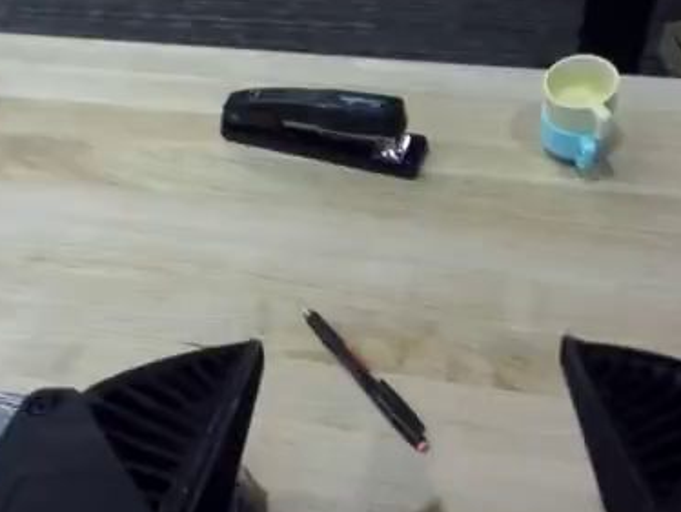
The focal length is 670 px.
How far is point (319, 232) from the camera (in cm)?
53.9
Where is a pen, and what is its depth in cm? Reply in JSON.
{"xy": [392, 407], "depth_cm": 45.3}
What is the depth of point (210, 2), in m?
2.080
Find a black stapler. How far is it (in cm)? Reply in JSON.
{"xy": [341, 128], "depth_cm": 54.4}
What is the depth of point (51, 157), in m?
0.607
